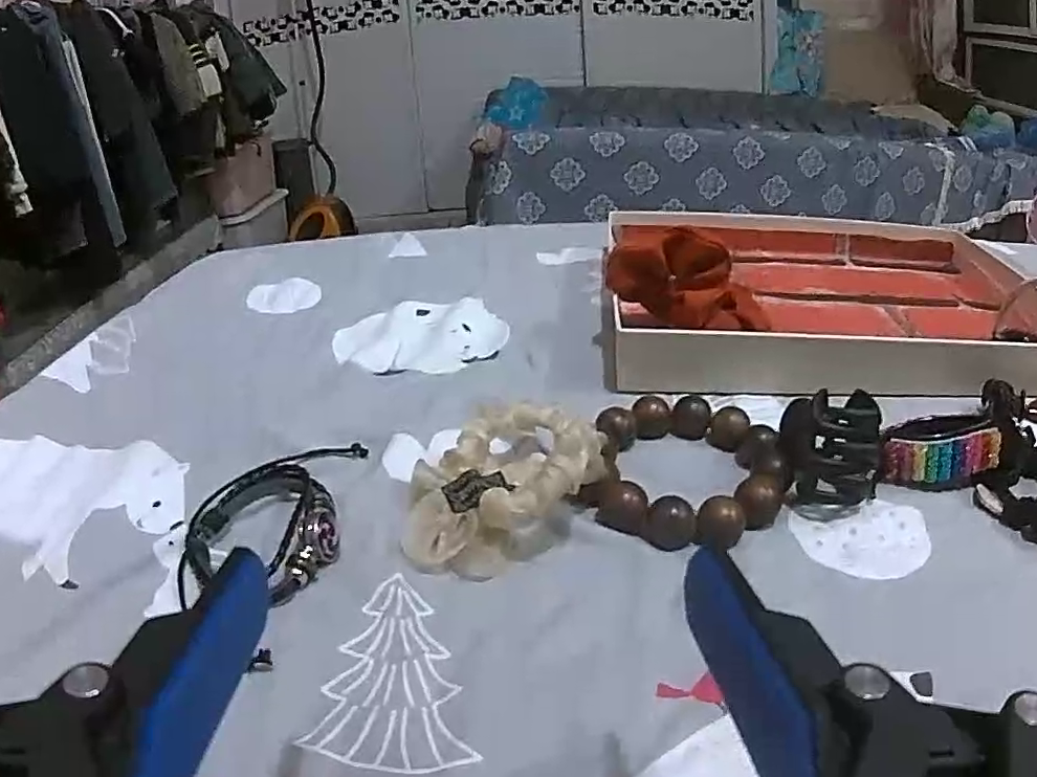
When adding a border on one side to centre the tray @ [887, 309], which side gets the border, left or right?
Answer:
right
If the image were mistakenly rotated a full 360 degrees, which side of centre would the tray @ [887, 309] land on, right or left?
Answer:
right
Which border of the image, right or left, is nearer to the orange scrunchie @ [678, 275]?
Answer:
right
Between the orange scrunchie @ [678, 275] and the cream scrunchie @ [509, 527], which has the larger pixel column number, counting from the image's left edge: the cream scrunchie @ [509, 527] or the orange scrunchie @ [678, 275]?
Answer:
the orange scrunchie
